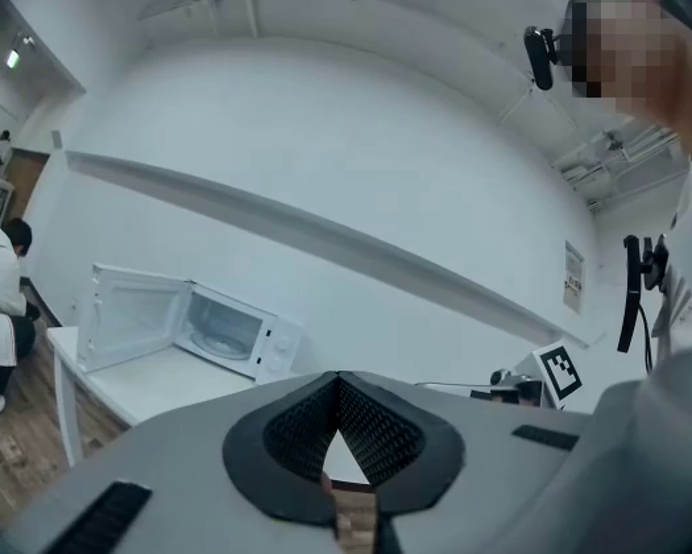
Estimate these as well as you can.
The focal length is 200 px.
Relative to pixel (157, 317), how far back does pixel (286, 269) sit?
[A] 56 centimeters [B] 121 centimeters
A
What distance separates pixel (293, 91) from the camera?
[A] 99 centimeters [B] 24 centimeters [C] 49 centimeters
A
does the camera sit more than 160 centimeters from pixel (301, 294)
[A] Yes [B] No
B
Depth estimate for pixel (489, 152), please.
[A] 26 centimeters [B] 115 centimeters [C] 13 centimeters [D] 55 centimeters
B
